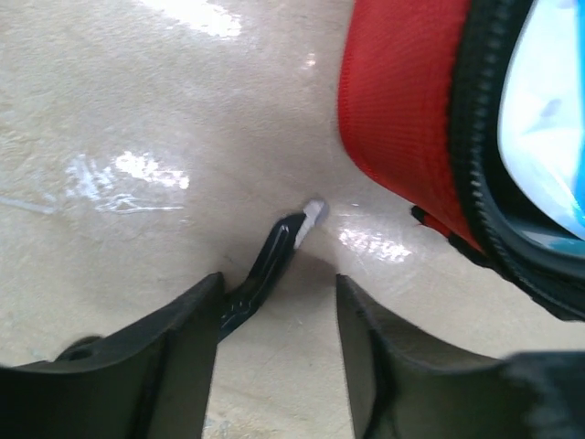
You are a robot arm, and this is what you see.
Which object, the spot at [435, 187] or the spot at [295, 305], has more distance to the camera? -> The spot at [295, 305]
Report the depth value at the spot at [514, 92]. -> 105 millimeters
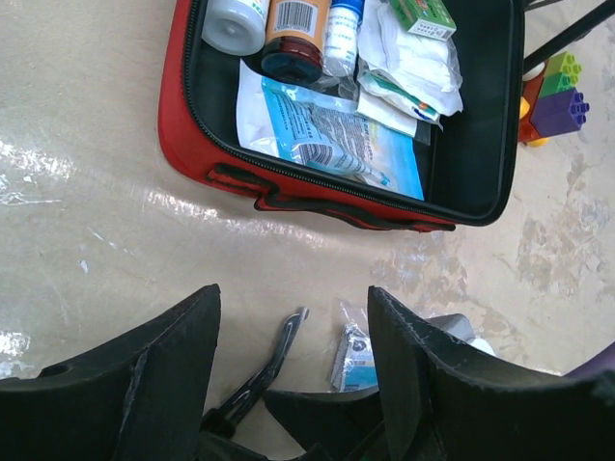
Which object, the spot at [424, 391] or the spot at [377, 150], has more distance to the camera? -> The spot at [377, 150]
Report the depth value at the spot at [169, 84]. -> 212 millimeters
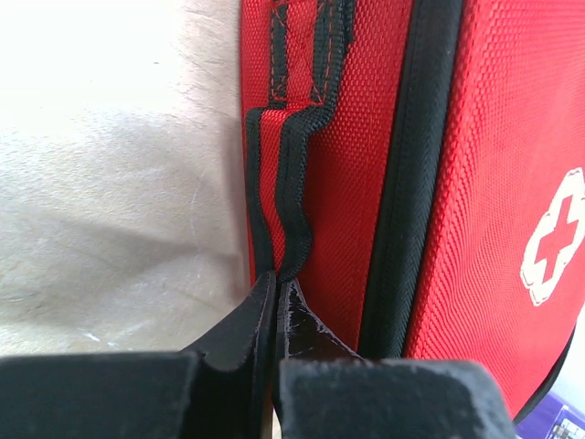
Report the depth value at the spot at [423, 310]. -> 108 millimeters
